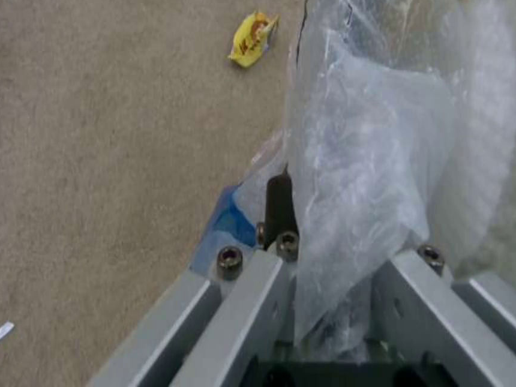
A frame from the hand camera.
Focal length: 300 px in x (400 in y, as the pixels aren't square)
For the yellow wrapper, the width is 57 millimetres.
